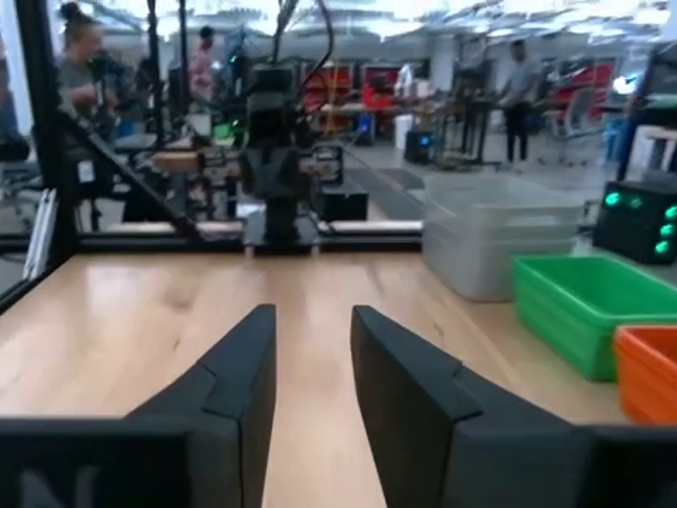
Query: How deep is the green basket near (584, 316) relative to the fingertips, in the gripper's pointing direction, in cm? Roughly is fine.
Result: About 27 cm.
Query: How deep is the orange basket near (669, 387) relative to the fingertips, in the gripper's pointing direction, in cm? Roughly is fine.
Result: About 17 cm.
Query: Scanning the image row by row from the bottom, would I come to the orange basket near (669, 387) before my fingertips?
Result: Yes.
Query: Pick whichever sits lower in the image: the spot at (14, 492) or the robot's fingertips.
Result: The spot at (14, 492).
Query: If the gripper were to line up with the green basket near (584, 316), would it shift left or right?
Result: Right.
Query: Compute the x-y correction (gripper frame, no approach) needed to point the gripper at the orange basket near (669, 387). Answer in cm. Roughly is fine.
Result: Right 26 cm / down 14 cm.
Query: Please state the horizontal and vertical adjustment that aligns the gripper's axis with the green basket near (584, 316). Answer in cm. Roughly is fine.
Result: Right 27 cm / down 14 cm.
